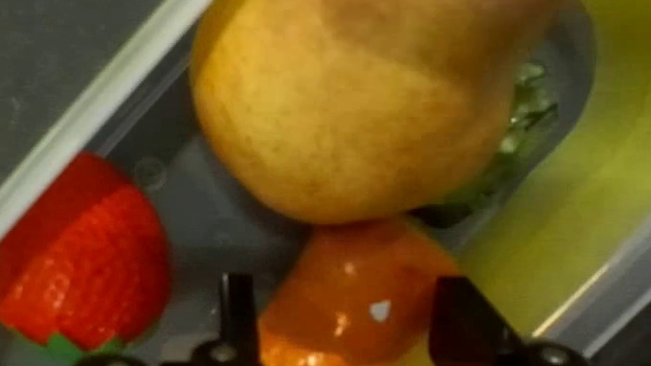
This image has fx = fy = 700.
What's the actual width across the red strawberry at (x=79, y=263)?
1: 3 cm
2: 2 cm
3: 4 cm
3
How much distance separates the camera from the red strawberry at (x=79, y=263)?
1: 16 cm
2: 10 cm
1
